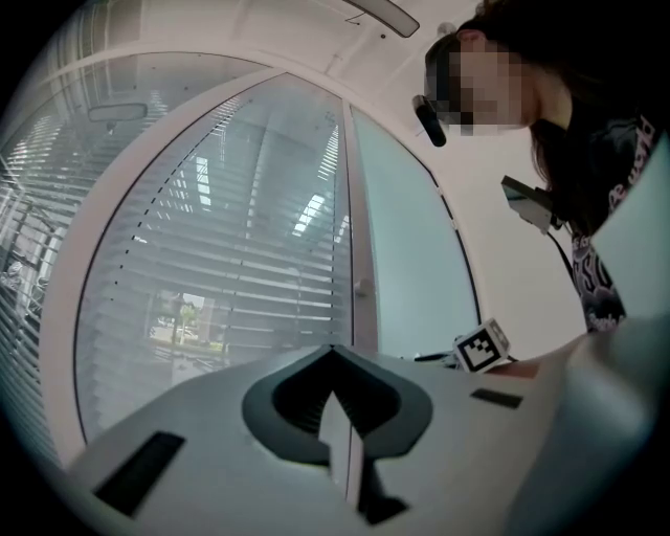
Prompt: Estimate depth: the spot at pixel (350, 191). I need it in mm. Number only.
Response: 351

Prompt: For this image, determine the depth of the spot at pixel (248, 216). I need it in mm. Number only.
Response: 235

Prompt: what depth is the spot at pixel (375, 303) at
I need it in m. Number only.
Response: 0.271

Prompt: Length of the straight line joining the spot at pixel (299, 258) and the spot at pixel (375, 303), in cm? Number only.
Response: 15.3

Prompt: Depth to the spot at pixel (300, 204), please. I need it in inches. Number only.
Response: 11.6

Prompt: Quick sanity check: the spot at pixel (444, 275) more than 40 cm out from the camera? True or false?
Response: True

